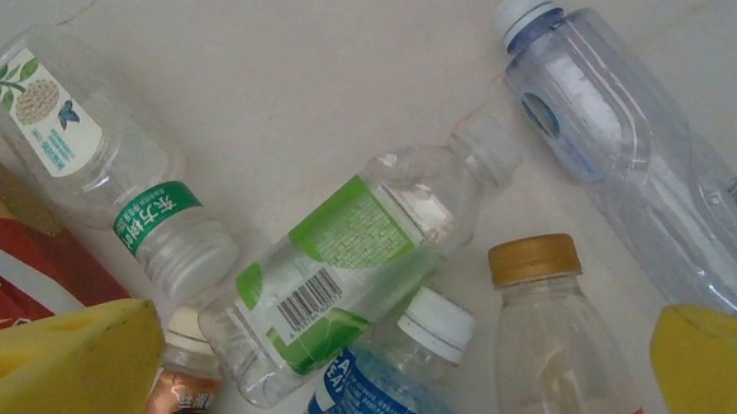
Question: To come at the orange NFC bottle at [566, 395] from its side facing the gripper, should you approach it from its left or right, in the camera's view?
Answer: left

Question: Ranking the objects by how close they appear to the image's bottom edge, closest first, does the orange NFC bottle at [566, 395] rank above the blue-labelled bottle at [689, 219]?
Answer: yes

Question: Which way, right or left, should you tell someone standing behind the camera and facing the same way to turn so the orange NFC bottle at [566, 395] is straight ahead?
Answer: right

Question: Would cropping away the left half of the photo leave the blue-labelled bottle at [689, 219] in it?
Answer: yes

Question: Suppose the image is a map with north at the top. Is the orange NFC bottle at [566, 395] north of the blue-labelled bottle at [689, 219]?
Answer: no

